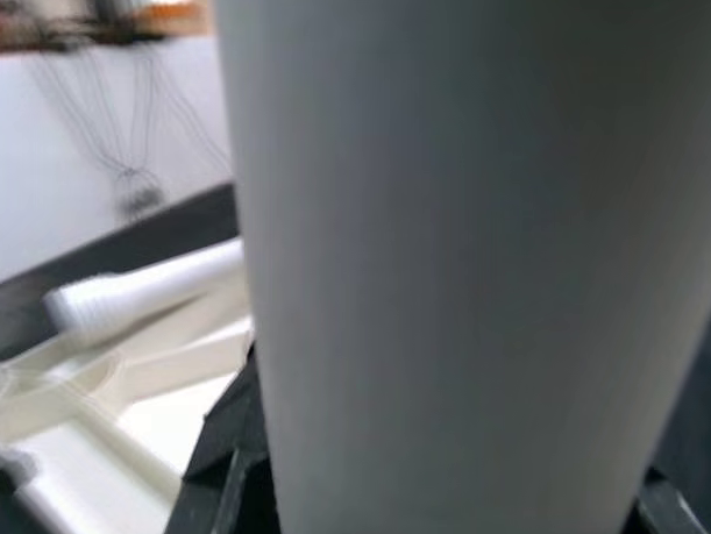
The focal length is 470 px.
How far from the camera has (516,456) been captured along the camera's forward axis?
0.057 metres

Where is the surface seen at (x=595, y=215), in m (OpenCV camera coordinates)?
(0.024, -0.005, 0.048)

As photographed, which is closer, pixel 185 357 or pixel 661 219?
pixel 661 219

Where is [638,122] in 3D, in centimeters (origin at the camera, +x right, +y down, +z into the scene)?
(2.8, -1.4, 4.6)

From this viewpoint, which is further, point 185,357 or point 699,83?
point 185,357

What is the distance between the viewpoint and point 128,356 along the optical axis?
1.163ft

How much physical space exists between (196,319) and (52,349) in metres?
0.108

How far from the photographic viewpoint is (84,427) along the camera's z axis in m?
0.316

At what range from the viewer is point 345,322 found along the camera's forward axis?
0.054m

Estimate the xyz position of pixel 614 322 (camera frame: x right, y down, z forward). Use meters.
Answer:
(0.028, 0.006, 0.051)

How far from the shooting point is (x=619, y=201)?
4.8cm

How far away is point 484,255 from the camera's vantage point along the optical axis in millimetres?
49

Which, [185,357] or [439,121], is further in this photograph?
[185,357]

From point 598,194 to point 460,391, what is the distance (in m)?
0.025

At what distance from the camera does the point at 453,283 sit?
1.96 inches

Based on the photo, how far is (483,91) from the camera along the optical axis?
1.80 inches

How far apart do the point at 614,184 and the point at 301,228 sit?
33mm

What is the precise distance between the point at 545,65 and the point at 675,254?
0.025 metres

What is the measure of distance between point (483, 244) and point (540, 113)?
0.014 m

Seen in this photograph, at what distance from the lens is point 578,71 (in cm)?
4.4

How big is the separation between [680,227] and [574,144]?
0.016 meters
